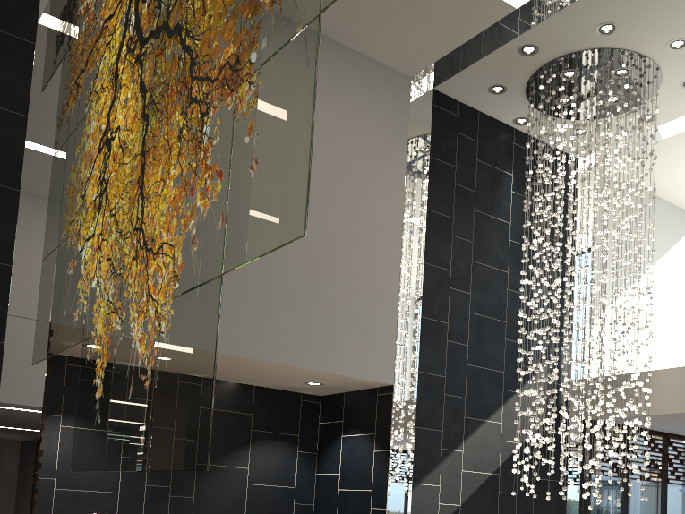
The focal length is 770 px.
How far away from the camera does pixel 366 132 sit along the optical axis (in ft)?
25.9

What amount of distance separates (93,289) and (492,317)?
5.74 meters

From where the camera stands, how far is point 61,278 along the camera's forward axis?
3.83 meters

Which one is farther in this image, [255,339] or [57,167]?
[255,339]

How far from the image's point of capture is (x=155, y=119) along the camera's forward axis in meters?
3.05

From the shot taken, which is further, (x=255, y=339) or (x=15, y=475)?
(x=255, y=339)

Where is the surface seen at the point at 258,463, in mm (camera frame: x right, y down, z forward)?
(-881, 2109, 7797)

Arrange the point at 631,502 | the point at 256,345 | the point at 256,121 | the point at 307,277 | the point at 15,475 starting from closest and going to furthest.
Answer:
the point at 256,121 → the point at 15,475 → the point at 256,345 → the point at 307,277 → the point at 631,502

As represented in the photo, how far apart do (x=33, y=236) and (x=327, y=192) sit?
2.70 meters

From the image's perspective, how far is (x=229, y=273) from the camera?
668cm

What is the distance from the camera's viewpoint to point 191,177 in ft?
8.63

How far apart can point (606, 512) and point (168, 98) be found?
309 inches

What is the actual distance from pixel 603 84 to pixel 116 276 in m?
6.35

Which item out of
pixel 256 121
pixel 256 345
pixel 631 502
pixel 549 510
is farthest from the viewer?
pixel 631 502

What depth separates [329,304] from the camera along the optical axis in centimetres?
720

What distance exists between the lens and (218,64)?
262 cm

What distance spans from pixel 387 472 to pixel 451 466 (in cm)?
82

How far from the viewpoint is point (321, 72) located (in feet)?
25.4

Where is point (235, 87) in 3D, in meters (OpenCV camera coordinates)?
(-0.31, -0.48, 2.46)

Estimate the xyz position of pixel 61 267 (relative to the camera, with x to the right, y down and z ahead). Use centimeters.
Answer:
(-137, 6, 387)

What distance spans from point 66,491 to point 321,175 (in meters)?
3.68

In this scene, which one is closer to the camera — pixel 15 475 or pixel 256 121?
pixel 256 121

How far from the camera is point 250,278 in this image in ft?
22.2
